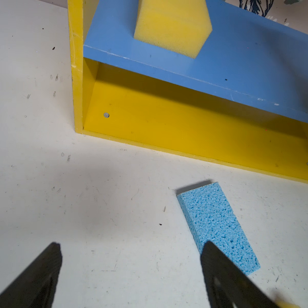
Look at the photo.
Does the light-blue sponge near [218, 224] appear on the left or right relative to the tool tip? Right.
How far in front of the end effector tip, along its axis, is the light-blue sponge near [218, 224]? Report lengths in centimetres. Approximately 11.6 centimetres.
